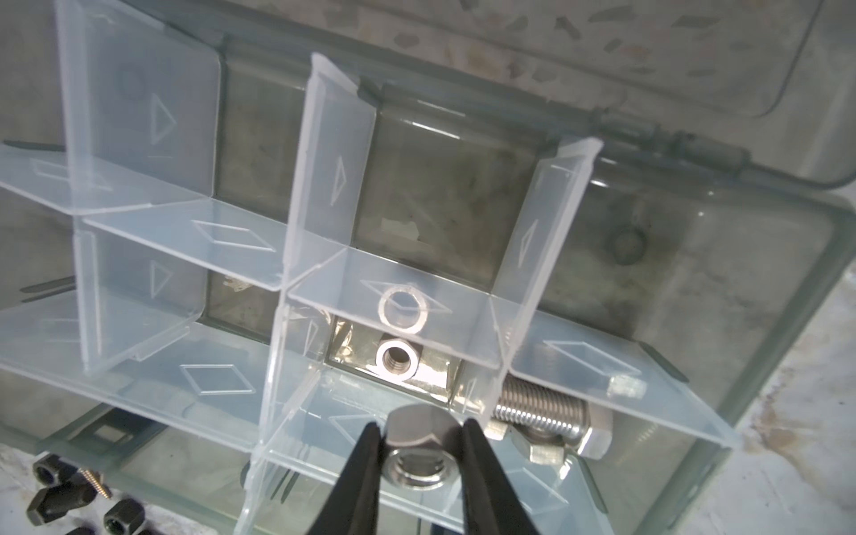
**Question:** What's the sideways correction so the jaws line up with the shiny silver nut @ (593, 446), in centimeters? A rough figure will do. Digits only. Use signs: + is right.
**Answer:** +7

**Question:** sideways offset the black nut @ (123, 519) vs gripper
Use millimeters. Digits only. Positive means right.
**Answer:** -216

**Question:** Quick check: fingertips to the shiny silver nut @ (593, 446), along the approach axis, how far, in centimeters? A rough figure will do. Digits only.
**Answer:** 1

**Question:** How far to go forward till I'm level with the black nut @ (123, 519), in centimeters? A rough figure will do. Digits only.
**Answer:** 6

